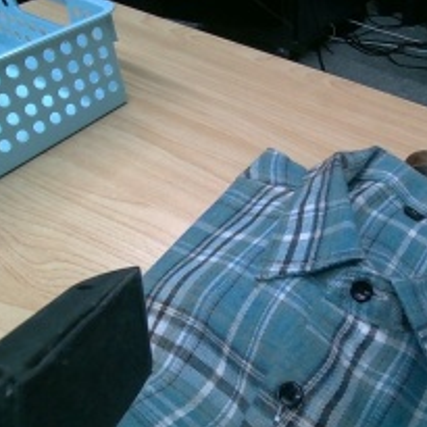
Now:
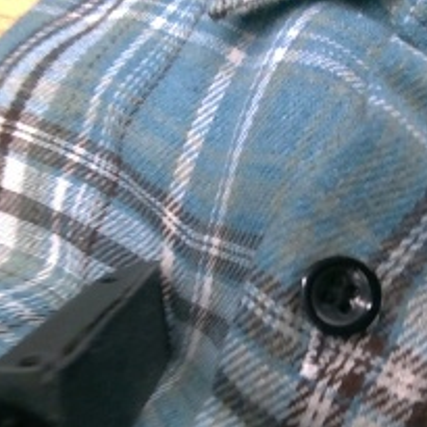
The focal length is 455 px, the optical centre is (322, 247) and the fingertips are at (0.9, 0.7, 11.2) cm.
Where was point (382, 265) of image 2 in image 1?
[305, 386]
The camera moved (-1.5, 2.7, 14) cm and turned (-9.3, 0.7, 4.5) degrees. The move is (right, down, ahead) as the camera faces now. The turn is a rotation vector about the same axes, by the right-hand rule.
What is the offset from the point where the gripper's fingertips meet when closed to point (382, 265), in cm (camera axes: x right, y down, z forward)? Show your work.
In image 1: (305, 386)
Lens distortion: small
Without the rotation = (305, 386) rotated by (9.3, -0.7, -4.5) degrees = (308, 310)
Parallax in x = 308 - 382 = -74 px
Pixels from centre = 308 - 322 = -14 px
Depth = (focal length × move right - pixels from centre × move ahead) / parallax = (455 × (-1.5) - (-14) × 14) / (-74) = (-682.5 - (-196)) / (-74) = -486.5 / (-74) = 6.6 cm
Right of the camera = (x - centre x) × depth / focal length = (382 - 322) × 6.6 / 455 = 0.9 cm
Down from the camera = (y - centre y) × depth / focal length = (265 - 247) × 6.6 / 455 = 0.3 cm
From the fingertips = (right, down, depth) - fingertips = (0.9, 0.3, 6.6) - (0.9, 0.7, 11.2) = (0.0, -0.4, -4.6) cm
Would closing now pinch that exact spot? no
